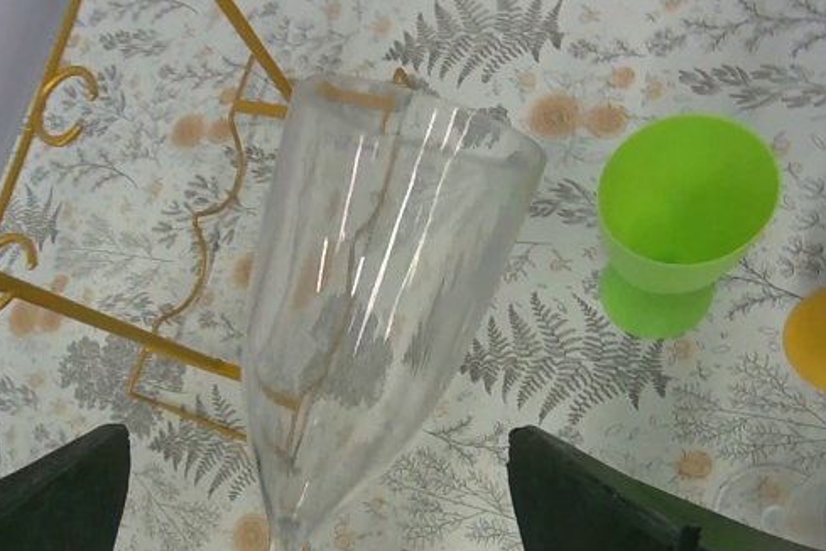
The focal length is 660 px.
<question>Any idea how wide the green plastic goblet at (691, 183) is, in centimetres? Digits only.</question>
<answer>8.1</answer>
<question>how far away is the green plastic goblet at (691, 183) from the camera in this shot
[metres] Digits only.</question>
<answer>0.375</answer>
